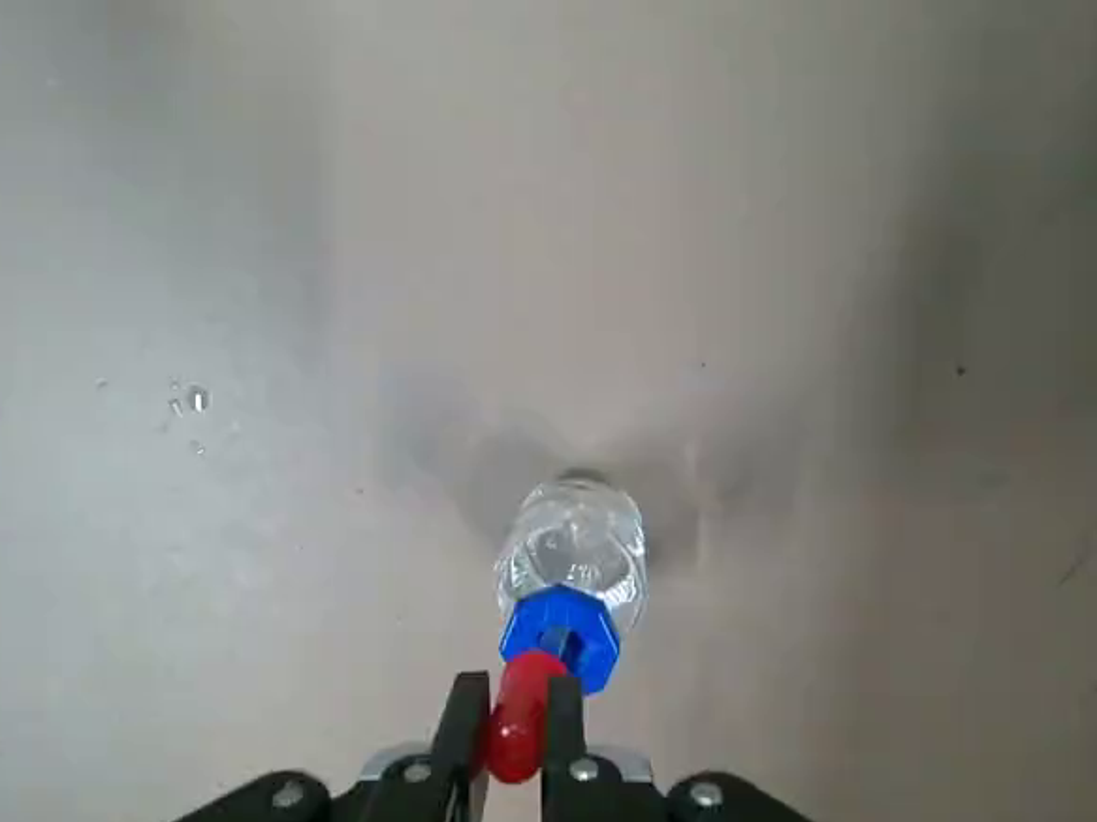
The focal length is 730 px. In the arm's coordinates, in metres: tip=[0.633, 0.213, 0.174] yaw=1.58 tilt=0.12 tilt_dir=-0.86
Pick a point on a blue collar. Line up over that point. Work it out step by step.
Blue collar: at (563, 636)
Where the gripper would land: (552, 597)
Error right in the picture ≈ 0.003 m
Error up in the picture ≈ -0.010 m
Picture right, in the arm's axes = (cos(yaw), sin(yaw)) = (cos(1.58), sin(1.58)) = (-0.009, 1.000)
Picture up, in the arm's axes = (-sin(yaw), cos(yaw)) = (-1.000, -0.009)
Move = error right × picture right + error up × picture up = 0.003 × (-0.009, 1.000) + (-0.010) × (-1.000, -0.009) = (0.010, 0.003) m
Target = tip + move = (0.633, 0.213) + (0.010, 0.003) = (0.643, 0.216) m
Distance to move = √(0.010² + 0.003²) = 0.010 m
Lined up to begin with (within 0.02 m)? 0.010 < 0.02, so yes
